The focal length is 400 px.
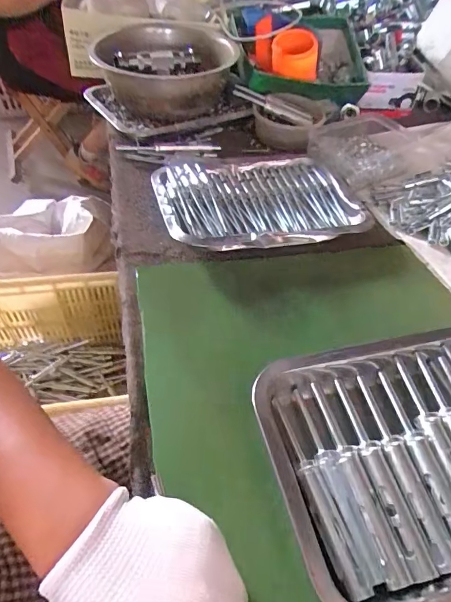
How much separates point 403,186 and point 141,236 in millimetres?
389

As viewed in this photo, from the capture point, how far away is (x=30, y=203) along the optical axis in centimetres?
98.4

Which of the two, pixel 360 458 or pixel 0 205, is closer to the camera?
pixel 360 458

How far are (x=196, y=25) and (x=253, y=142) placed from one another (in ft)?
0.774

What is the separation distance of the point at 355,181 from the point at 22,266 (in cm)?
73.3

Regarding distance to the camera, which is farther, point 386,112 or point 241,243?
point 386,112

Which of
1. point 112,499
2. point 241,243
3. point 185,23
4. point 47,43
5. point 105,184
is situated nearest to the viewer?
point 112,499

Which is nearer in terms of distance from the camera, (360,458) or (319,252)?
(360,458)

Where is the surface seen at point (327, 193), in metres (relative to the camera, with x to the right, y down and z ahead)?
(0.141, -0.148, 0.557)

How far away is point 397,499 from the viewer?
284 millimetres

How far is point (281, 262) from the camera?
474 mm

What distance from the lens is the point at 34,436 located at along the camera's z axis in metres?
0.267

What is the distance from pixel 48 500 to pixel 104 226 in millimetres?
779

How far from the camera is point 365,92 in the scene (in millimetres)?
696

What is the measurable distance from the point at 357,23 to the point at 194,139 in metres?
0.473

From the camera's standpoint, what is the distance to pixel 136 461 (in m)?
0.317

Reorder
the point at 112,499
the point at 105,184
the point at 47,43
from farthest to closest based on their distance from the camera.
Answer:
the point at 105,184, the point at 47,43, the point at 112,499

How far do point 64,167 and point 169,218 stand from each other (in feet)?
3.763

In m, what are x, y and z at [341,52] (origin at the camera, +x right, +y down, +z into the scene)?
(0.224, -0.480, 0.781)

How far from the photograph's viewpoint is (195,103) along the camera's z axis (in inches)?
23.56

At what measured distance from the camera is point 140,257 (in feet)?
1.511

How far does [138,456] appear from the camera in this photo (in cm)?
32.0

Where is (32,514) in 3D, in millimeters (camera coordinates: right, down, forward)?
(-111, 122, 232)
